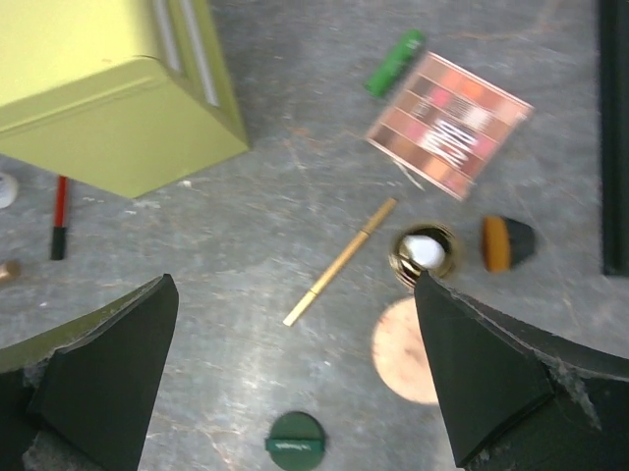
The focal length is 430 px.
Suppose a bug flipped the camera feed horizontally. Would the eyeshadow palette at (450, 118) then show up to the left or right of the red-black pencil at (60, 228)? Return JSON.
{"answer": "left"}
The arm must reach the red-black pencil at (60, 228), starting from the eyeshadow palette at (450, 118); which direction across the image is that, right or left? Return JSON.
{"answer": "left"}
